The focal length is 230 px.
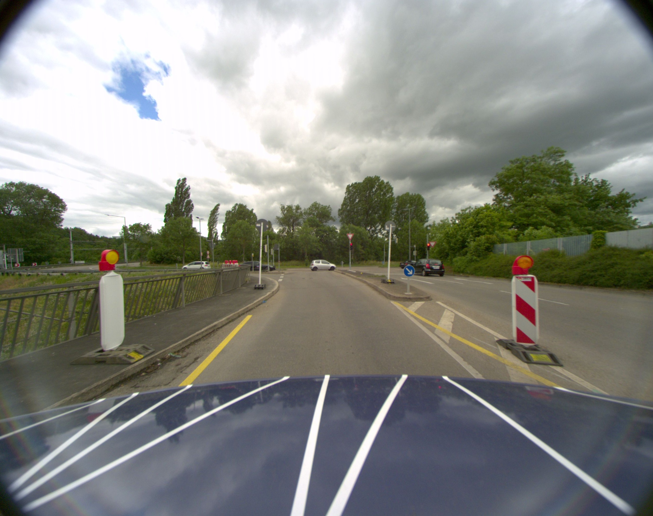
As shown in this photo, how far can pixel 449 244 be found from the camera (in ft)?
77.3

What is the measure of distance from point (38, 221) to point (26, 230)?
8.57 meters

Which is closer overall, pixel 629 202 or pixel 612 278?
pixel 612 278

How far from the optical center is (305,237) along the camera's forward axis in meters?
45.0

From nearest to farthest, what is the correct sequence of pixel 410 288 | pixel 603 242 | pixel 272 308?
pixel 272 308, pixel 410 288, pixel 603 242

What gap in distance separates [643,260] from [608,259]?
3.45 feet

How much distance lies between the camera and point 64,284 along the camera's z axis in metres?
21.2

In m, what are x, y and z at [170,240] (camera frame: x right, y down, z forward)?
(-28.48, -3.65, 41.42)

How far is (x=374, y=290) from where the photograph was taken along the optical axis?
31.1 feet

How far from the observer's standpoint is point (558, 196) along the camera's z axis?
2187cm

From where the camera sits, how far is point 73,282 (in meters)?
21.3

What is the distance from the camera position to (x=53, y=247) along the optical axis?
6985 cm

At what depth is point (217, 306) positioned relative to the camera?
23.5 feet

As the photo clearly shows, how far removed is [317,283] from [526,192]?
2806 cm

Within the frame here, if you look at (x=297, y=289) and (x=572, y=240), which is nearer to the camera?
(x=297, y=289)

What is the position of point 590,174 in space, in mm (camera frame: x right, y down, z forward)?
(31377, -10212, 27421)

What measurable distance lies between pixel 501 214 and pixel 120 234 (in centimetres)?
6165

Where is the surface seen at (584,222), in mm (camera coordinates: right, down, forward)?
(25897, -3841, 23147)

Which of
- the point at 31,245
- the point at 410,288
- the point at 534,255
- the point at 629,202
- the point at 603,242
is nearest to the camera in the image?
the point at 410,288

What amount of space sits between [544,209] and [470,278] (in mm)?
14384

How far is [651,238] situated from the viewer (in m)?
9.49

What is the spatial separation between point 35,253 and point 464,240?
4325 inches

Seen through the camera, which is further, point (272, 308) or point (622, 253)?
point (622, 253)
